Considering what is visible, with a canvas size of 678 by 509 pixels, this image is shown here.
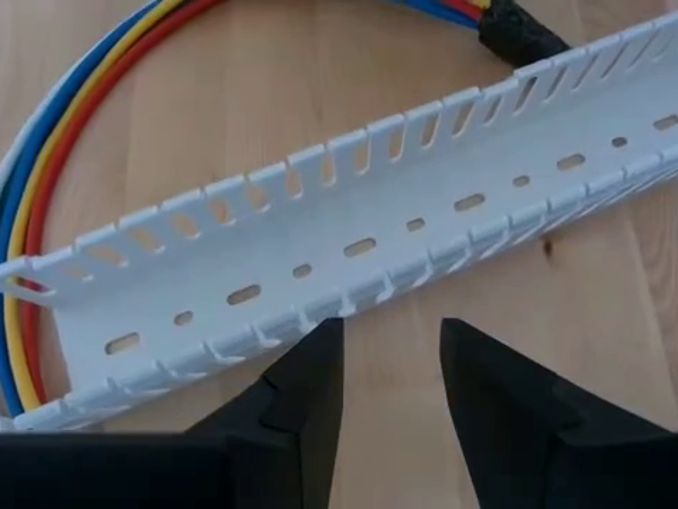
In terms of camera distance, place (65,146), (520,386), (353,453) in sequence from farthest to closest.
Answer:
(65,146)
(353,453)
(520,386)

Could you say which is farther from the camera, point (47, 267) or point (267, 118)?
point (267, 118)

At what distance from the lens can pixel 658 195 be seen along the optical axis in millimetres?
187

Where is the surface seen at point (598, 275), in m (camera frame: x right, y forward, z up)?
(0.103, 0.177, -0.008)

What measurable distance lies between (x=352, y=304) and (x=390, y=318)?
0.016m

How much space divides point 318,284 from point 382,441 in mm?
62

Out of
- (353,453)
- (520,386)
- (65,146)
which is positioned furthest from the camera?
(65,146)

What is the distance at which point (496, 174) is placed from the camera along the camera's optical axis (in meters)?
0.191

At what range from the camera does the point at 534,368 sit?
0.252 ft

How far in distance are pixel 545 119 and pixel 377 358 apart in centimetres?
12.8

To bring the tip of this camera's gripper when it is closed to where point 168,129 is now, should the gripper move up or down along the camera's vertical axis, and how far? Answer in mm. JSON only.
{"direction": "up", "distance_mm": 75}

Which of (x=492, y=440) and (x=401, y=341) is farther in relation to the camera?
(x=401, y=341)

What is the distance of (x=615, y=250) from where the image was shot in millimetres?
180

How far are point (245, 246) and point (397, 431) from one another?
0.091 metres

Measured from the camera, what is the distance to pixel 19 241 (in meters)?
0.187

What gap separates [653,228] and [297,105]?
159 millimetres

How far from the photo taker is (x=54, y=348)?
177 mm

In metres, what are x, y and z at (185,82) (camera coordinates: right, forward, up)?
(-0.069, 0.209, 0.077)

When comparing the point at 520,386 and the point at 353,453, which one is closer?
the point at 520,386

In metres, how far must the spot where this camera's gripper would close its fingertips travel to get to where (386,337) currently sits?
0.064

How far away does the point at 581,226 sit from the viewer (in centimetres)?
18.3

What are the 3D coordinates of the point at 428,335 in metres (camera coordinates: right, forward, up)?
(0.034, 0.171, -0.031)

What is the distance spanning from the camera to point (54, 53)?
21.6 cm

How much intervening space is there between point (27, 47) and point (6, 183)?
0.230 ft

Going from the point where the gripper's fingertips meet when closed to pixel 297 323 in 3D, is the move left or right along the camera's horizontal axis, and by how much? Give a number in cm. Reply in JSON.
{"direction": "left", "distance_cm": 2.9}

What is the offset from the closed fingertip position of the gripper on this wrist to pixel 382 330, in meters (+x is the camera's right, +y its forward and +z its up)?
(0.002, 0.064, -0.008)

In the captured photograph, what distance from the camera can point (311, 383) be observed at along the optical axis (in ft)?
0.237
